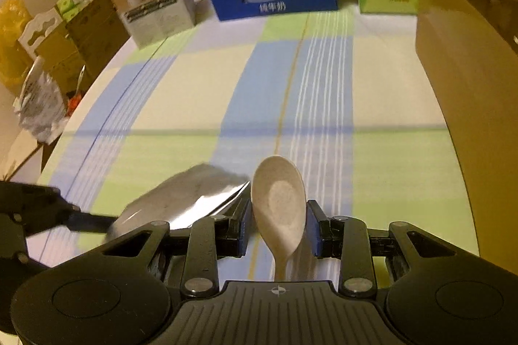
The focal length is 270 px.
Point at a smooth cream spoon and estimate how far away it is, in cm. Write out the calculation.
Location: (279, 199)
Endpoints: (272, 156), (287, 262)
Apparent span = sqrt((287 - 272)^2 + (262 - 156)^2) = 107 px
True span: about 5.7 cm
Depth = focal length * true span / apparent span = 270 * 5.7 / 107 = 14.4 cm
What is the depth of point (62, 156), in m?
0.349
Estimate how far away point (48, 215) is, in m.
0.147
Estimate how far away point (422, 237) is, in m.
0.077
